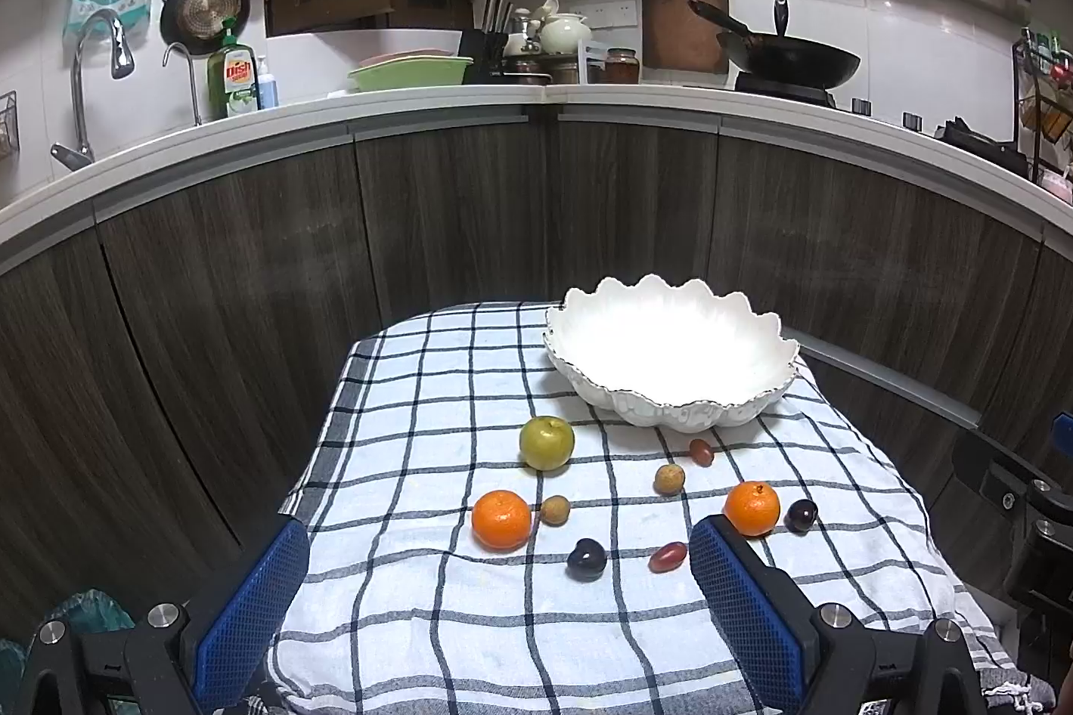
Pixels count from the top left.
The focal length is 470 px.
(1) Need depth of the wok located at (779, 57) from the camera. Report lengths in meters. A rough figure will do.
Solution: 0.59
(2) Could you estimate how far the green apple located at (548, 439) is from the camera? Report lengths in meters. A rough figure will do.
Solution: 0.38
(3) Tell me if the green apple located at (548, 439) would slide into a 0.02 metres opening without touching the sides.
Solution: No
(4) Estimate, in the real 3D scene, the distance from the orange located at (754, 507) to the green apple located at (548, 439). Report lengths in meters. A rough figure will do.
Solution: 0.18
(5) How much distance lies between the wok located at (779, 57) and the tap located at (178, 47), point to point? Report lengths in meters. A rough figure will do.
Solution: 1.25
